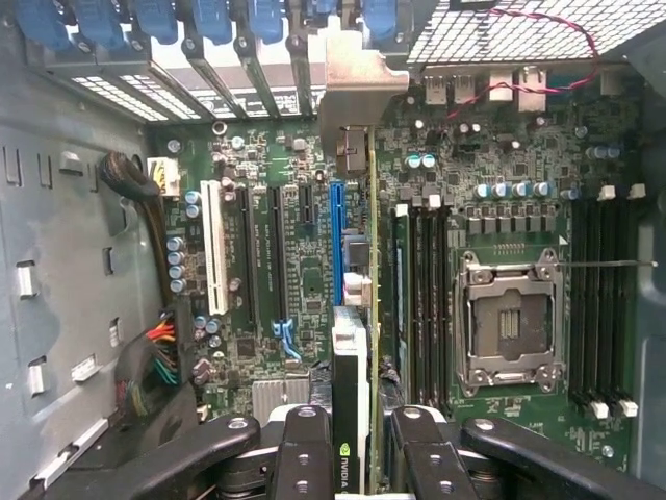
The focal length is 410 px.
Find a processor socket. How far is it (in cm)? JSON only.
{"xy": [510, 307], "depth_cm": 28.1}
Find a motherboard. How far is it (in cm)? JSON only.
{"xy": [501, 198], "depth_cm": 27.5}
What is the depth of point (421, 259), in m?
0.276
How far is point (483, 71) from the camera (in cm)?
24.2
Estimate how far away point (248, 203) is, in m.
0.266
